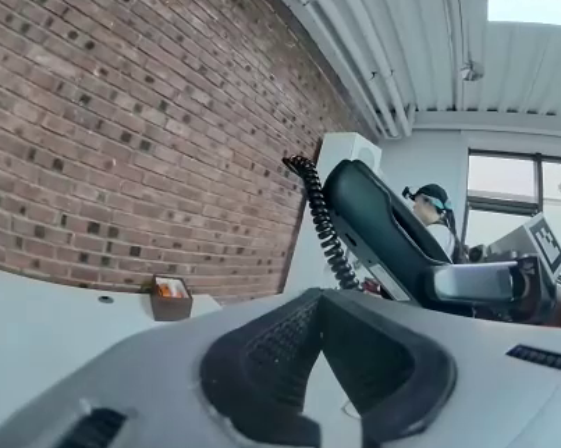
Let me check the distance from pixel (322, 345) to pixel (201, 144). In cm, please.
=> 99 cm
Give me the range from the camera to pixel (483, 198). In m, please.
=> 1.80 m
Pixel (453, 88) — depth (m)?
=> 1.47 m
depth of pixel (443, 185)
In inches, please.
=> 75 in
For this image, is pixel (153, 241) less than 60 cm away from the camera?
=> no
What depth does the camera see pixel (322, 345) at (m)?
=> 0.11 m
